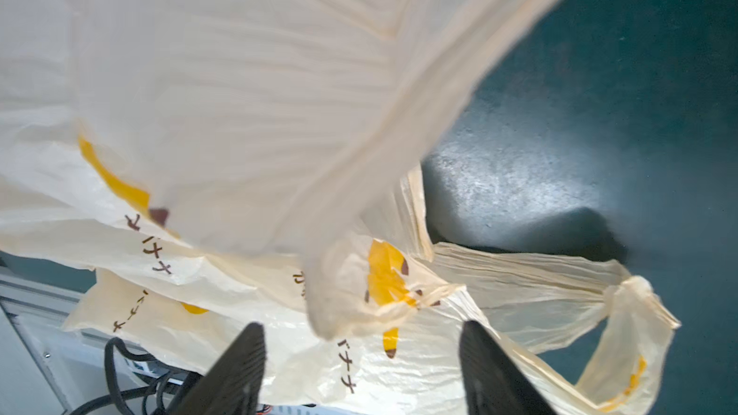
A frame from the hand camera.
How far forward of the tool tip is the plastic bag near (x=389, y=376), along the tool axis?
Options: 29 millimeters | 53 millimeters
=> 53 millimeters
Find how much the plastic bag near (x=389, y=376) is above or below the end effector axis, per the wrist camera.
Options: down 101 millimeters | up 101 millimeters
=> down 101 millimeters
left or right to line up w/ the plastic bag near (x=389, y=376)?
Options: left | right
=> right
